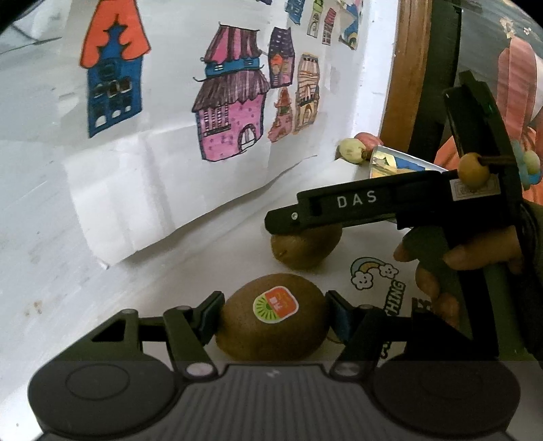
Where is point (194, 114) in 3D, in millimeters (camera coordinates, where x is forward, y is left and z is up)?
(153, 55, 84)

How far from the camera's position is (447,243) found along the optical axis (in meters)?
0.128

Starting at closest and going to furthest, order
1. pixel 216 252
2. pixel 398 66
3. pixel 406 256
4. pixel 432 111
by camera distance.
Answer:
pixel 406 256 < pixel 216 252 < pixel 398 66 < pixel 432 111

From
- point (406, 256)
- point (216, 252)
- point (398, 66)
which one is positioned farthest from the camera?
point (398, 66)

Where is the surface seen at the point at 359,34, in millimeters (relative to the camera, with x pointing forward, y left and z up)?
(362, -170, 402)

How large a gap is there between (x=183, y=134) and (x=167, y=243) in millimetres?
82

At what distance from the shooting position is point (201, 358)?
6.6 centimetres

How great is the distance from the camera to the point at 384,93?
0.476 meters

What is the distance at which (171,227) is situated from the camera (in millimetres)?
164

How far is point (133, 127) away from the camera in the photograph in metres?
0.120

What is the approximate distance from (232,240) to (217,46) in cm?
16.9

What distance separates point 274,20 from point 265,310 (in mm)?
229

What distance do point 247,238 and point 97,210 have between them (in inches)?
5.67

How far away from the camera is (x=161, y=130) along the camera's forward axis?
137 mm

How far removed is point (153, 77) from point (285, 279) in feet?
0.466

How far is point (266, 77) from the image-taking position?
0.192 metres

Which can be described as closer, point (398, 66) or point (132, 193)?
point (132, 193)

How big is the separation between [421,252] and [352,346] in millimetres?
111

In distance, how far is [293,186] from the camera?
34.0cm

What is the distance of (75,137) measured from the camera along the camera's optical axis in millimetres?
91

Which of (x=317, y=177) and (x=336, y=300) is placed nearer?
(x=336, y=300)

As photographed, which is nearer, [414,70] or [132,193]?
[132,193]

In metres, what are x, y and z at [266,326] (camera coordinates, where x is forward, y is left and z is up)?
(0.114, 0.004, -0.043)
